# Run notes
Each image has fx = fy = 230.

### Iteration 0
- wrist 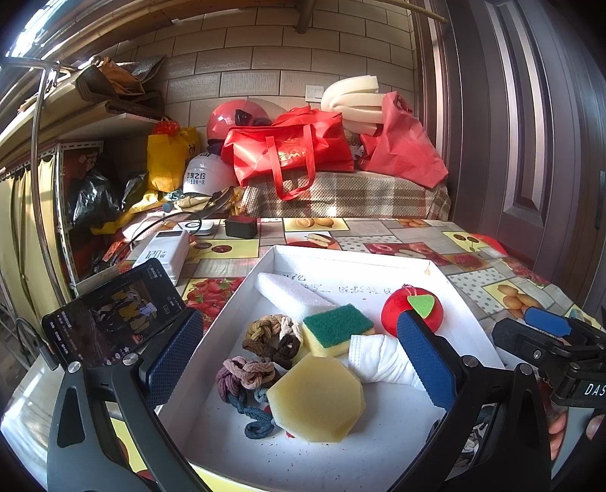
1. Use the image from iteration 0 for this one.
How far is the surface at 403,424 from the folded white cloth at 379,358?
6.2 centimeters

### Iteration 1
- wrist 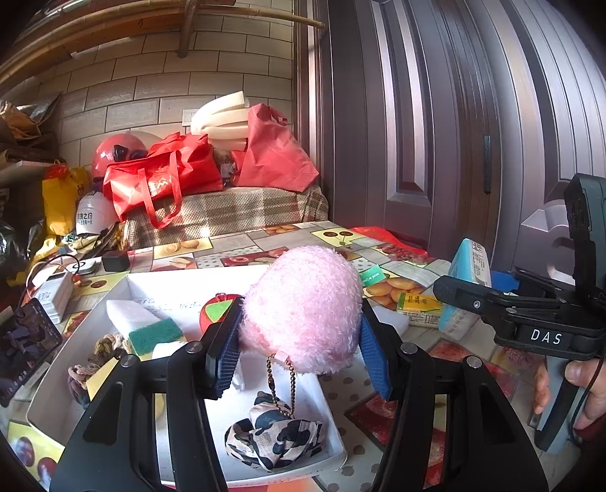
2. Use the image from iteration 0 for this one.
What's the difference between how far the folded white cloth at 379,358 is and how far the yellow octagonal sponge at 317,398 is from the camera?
4.0 centimeters
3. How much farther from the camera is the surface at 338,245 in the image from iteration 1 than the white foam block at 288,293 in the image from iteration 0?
33.1 centimeters
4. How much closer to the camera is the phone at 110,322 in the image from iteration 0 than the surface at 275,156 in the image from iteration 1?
60.0 centimeters
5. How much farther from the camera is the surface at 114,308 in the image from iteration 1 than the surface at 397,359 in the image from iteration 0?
5.5 centimeters
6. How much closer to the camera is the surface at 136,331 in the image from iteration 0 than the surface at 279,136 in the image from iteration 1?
60.1 centimeters
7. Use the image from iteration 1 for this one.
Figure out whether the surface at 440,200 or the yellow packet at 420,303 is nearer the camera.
The yellow packet at 420,303
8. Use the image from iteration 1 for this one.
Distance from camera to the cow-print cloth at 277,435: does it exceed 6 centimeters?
Yes
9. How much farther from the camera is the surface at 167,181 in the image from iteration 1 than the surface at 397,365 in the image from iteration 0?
44.5 centimeters
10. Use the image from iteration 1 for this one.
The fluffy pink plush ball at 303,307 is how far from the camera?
9.5 centimeters
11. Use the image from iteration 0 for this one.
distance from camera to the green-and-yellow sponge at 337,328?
19.8 centimeters
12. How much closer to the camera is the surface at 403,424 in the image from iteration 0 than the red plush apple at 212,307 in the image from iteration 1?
8.5 centimeters
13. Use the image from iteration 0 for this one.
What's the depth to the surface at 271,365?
15.4 centimeters
